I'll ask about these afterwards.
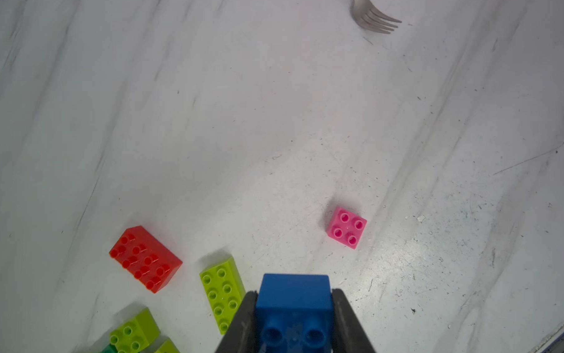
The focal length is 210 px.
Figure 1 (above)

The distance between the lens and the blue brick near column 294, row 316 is 2.9 inches.
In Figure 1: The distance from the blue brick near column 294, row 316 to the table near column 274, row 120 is 7.6 inches.
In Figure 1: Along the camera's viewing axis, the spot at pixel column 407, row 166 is 9.0 inches out.
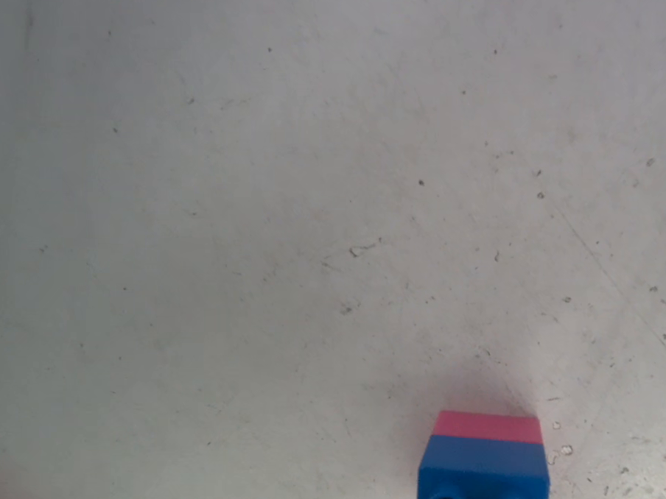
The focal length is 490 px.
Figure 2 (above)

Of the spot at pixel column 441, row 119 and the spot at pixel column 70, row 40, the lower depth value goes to the spot at pixel column 441, row 119.
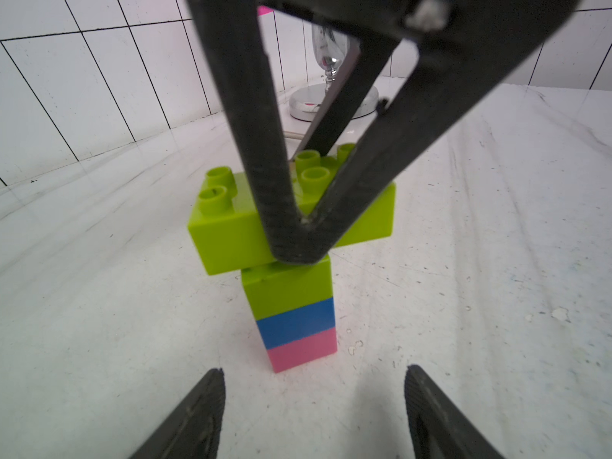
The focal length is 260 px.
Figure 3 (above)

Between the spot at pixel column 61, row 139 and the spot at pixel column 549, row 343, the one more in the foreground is the spot at pixel column 549, row 343.
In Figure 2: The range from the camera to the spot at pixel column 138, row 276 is 6.6 inches.
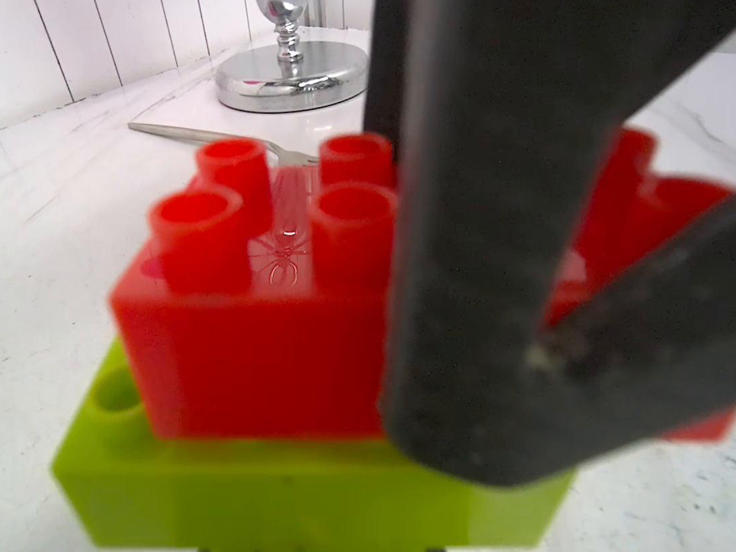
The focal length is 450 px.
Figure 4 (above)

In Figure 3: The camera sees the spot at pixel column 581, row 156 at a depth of 9.2 inches.
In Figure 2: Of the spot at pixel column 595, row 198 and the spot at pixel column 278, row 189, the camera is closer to the spot at pixel column 595, row 198.
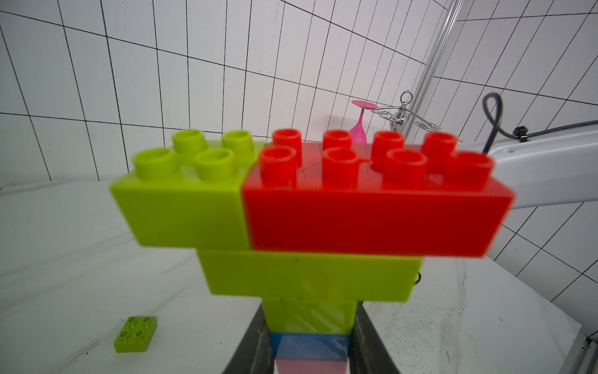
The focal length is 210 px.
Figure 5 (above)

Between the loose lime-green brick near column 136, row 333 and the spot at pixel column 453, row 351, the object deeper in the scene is the spot at pixel column 453, row 351.
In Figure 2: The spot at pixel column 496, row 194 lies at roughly 5.3 inches from the camera.
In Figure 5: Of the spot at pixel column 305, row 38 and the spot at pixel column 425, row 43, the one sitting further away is the spot at pixel column 425, row 43.
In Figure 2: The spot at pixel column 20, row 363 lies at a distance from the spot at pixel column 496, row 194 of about 6.1 inches.
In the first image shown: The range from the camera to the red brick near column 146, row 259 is 8.7 inches.
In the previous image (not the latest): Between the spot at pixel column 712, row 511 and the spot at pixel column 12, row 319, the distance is 10.2 inches.
